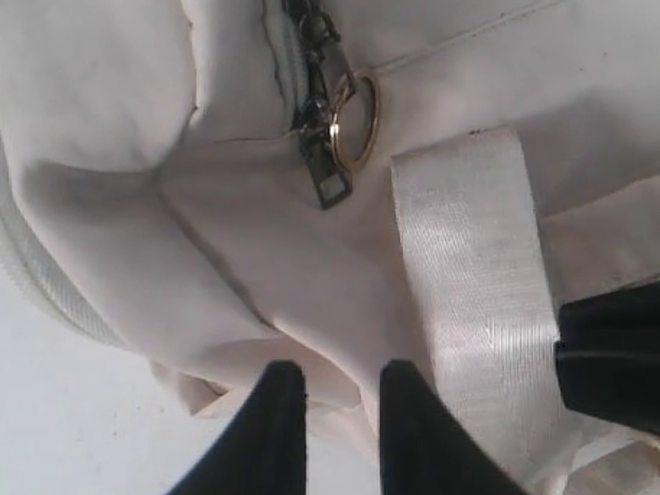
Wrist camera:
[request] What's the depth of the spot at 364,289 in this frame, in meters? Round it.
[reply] 0.20 meters
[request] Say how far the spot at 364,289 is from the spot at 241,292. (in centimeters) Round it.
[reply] 4 centimeters
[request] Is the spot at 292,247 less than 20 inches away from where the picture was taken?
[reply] yes
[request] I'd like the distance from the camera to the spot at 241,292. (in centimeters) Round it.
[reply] 18 centimeters
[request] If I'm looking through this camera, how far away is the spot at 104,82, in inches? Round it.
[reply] 6 inches
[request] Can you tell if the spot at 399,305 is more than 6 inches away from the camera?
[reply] yes
